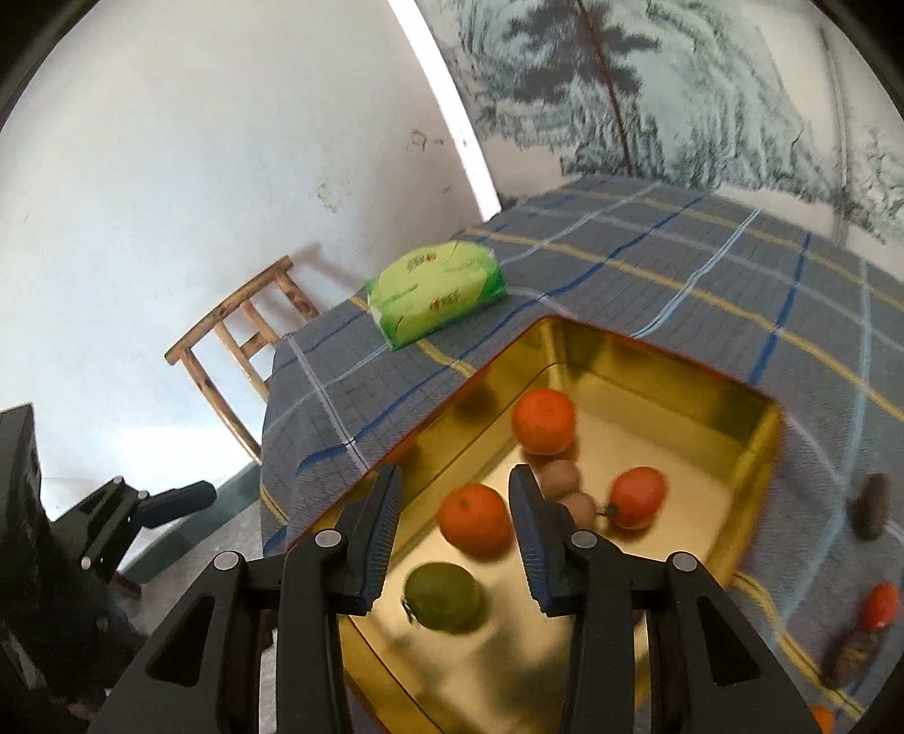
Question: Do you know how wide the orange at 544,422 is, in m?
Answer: 0.038 metres.

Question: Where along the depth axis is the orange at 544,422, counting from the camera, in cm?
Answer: 19.4 centimetres.

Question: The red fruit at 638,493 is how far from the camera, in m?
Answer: 0.147 metres.

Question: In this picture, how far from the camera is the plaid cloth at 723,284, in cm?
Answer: 26.4 centimetres.

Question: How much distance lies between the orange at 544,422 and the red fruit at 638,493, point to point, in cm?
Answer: 6.8 centimetres.

